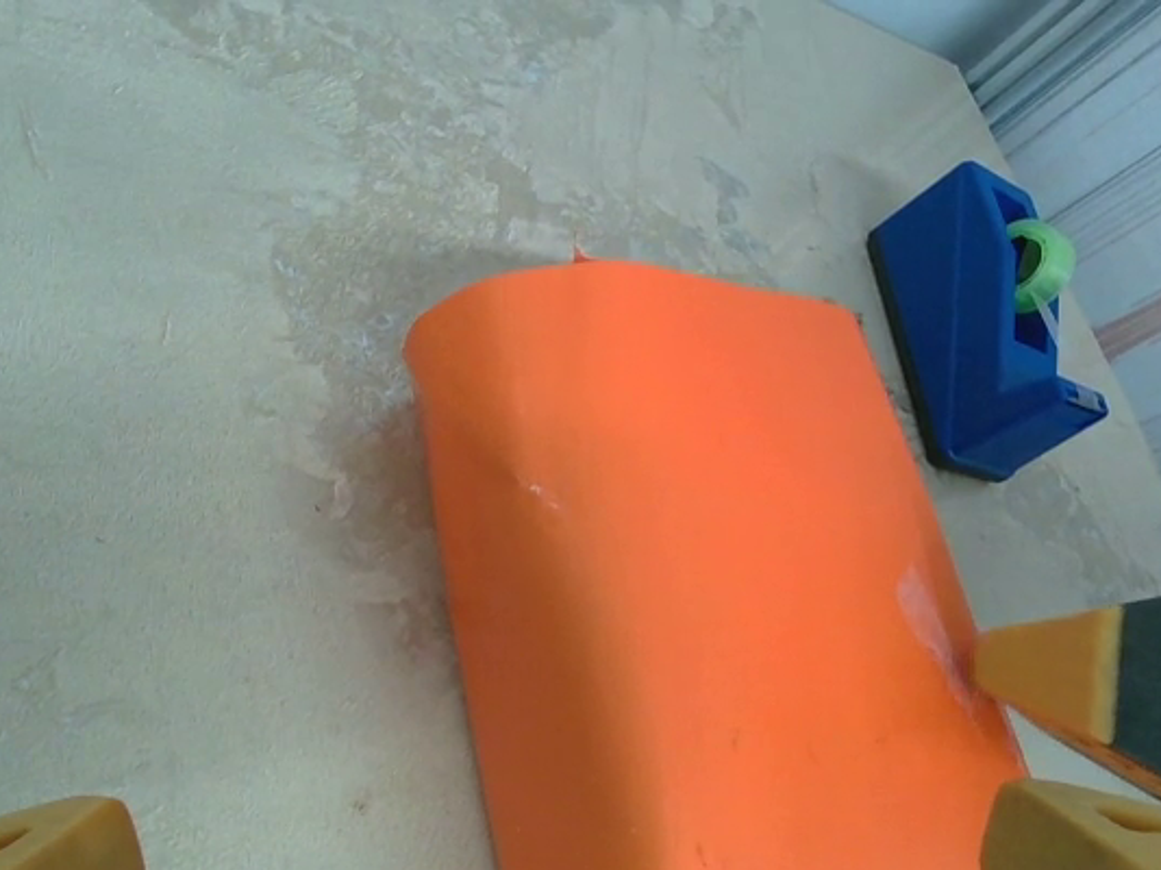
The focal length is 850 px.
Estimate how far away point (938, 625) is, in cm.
24.6
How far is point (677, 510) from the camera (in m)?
0.21
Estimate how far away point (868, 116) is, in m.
0.56
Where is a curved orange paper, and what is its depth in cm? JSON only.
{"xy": [744, 766], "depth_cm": 19.0}
